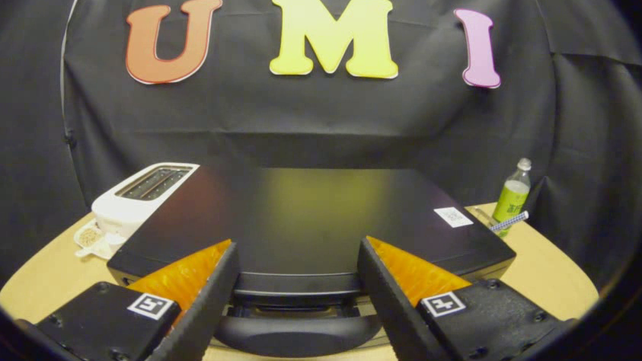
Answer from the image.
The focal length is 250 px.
(1) What is the range offset of the white slot toaster @ x=144, y=195 behind the white label @ x=452, y=217?
(A) 62 mm (B) 117 mm (C) 222 mm
Solution: (A)
(2) I want to know how far the black toaster oven @ x=300, y=222 is from the camera.
(A) 146 mm (B) 214 mm
Solution: (B)
(3) How much is the distance from the white label @ x=452, y=217 to the white slot toaster @ x=144, y=195?
(A) 224 mm (B) 382 mm
Solution: (B)
(4) Please identify which of the spot at x=295, y=259 and the spot at x=388, y=36 is nearest the camera.
(A) the spot at x=388, y=36 (B) the spot at x=295, y=259
Solution: (B)
(5) How far apart, point to point, are the spot at x=445, y=266 and the black toaster oven @ x=300, y=222?
(A) 130 mm (B) 71 mm
Solution: (A)
(6) What's the camera's distance to the spot at x=445, y=266?
(A) 157 mm (B) 287 mm
Solution: (A)
